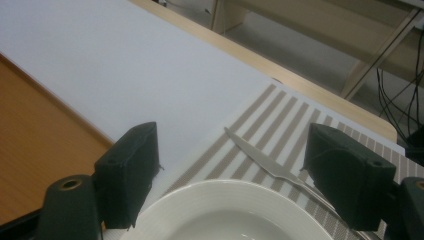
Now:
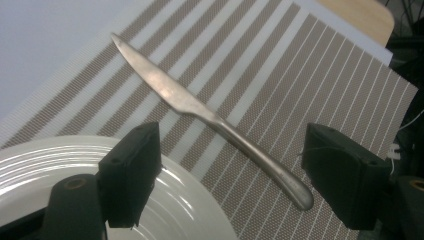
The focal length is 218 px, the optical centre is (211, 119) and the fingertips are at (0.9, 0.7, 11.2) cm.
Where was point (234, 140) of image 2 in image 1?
[314, 198]
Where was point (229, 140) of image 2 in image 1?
[310, 197]
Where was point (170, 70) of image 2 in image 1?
[263, 150]
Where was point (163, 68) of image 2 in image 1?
[258, 148]
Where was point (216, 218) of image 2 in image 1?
out of view
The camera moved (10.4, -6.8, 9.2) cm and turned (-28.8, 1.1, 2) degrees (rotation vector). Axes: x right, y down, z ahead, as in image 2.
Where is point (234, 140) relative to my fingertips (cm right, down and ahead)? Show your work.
Match in image 1: (314, 198)
Lens distortion: small
Corrected for the turn = (314, 198) rotated by (28.8, -1.1, -2) degrees = (305, 81)
Disparity in x = 305 - 234 = 71 px
Pixels from centre = 305 - 211 = 94 px
Depth = (focal length * move right - pixels from centre * move ahead) / disparity = (218 * 10.4 - 94 * 9.2) / 71 = (2267.2 - 864.8) / 71 = 1402.4 / 71 = 19.8 cm
Right of the camera = (x - centre x) * depth / focal length = (234 - 211) * 19.8 / 218 = 2.1 cm
Down from the camera = (y - centre y) * depth / focal length = (140 - 119) * 19.8 / 218 = 1.9 cm
From the fingertips = (right, down, depth) - fingertips = (2.1, 1.9, 19.8) - (0.9, 0.7, 11.2) = (1.2, 1.2, 8.6) cm
Would closing now pinch that exact spot? no
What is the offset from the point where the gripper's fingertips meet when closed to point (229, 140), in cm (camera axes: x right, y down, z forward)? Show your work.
Match in image 1: (310, 197)
Lens distortion: small
Corrected for the turn = (310, 197) rotated by (28.8, -1.1, -2) degrees = (301, 81)
Disparity in x = 301 - 229 = 72 px
Pixels from centre = 301 - 211 = 90 px
Depth = (focal length * move right - pixels from centre * move ahead) / disparity = (218 * 10.4 - 90 * 9.2) / 72 = (2267.2 - 828) / 72 = 1439.2 / 72 = 20.0 cm
Right of the camera = (x - centre x) * depth / focal length = (229 - 211) * 20.0 / 218 = 1.7 cm
Down from the camera = (y - centre y) * depth / focal length = (140 - 119) * 20.0 / 218 = 1.9 cm
From the fingertips = (right, down, depth) - fingertips = (1.7, 1.9, 20.0) - (0.9, 0.7, 11.2) = (0.8, 1.2, 8.8) cm
Would closing now pinch that exact spot? no
